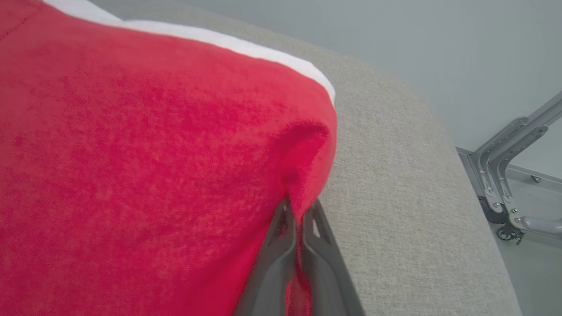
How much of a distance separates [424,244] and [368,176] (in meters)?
0.054

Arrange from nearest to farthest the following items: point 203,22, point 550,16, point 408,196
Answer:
1. point 408,196
2. point 203,22
3. point 550,16

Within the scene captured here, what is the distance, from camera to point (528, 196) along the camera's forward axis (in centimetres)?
74.3

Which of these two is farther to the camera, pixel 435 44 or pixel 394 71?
pixel 394 71

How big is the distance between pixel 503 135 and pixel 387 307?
0.789 metres

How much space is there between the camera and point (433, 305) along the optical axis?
12.5cm

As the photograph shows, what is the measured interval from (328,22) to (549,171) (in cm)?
82.9

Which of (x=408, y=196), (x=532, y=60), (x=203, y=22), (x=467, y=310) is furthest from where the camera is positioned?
(x=532, y=60)

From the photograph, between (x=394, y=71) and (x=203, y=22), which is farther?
(x=394, y=71)

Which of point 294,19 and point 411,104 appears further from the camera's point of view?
point 294,19

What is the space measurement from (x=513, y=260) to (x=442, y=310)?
29.07 inches

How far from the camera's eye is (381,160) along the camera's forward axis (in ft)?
0.613

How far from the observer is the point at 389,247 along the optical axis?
0.464ft

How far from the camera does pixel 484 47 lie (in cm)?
53.0

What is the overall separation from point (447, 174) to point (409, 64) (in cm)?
46.4

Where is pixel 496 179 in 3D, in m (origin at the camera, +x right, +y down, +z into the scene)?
(0.625, 0.061, 0.709)

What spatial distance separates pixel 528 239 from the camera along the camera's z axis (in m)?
0.671

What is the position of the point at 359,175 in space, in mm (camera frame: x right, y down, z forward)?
(52, 12, 170)

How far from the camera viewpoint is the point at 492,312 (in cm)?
13.2

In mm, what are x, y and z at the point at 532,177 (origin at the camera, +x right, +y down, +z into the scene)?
(800, 60, 764)

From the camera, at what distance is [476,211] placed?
0.189 metres

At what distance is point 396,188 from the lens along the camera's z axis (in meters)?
0.173

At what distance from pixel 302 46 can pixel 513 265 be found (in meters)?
0.769
